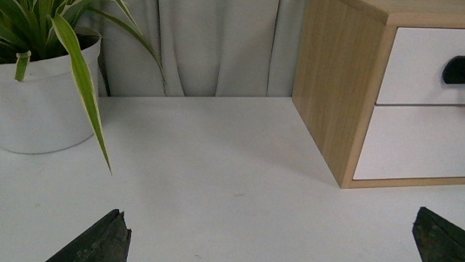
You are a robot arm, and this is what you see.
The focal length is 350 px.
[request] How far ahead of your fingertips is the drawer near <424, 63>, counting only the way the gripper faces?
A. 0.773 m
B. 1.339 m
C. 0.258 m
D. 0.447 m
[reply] C
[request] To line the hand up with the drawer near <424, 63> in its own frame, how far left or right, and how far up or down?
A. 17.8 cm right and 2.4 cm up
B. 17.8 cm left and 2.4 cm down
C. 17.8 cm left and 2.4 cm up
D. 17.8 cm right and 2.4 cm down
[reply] D
